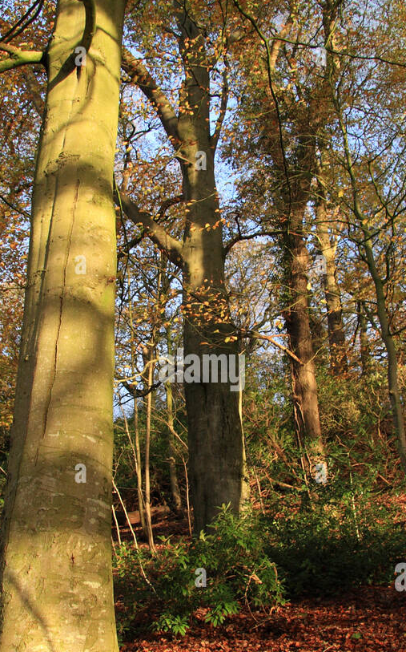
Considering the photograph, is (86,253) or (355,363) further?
(355,363)

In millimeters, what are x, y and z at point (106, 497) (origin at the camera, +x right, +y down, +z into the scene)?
(-524, 926, 3226)

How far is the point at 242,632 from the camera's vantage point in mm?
6423

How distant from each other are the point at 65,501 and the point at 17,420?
1.84ft

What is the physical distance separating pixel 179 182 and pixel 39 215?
9.77m

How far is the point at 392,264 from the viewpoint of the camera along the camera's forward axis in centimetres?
932

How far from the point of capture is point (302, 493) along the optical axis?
834 centimetres

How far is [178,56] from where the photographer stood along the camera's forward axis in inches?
449

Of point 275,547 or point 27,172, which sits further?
point 27,172

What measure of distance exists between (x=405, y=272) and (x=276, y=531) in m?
4.37

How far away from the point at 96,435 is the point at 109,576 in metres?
0.74

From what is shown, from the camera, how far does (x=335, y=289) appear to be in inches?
596

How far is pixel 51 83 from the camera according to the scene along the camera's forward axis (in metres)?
4.04

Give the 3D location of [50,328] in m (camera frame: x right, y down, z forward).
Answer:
(-0.83, 0.02, 3.38)

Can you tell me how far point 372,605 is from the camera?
6319 millimetres

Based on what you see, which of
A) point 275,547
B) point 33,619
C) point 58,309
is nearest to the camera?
point 33,619

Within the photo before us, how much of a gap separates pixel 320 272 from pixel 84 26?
10359 mm

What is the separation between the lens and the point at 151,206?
35.1ft

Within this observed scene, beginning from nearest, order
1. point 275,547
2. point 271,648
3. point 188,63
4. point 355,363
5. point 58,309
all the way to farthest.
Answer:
point 58,309 < point 271,648 < point 275,547 < point 188,63 < point 355,363

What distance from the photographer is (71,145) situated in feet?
12.5

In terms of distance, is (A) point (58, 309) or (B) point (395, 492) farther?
(B) point (395, 492)

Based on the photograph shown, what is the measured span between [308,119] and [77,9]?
30.2 feet

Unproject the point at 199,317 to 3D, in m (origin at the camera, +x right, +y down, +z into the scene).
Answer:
(-0.05, -0.10, 9.28)
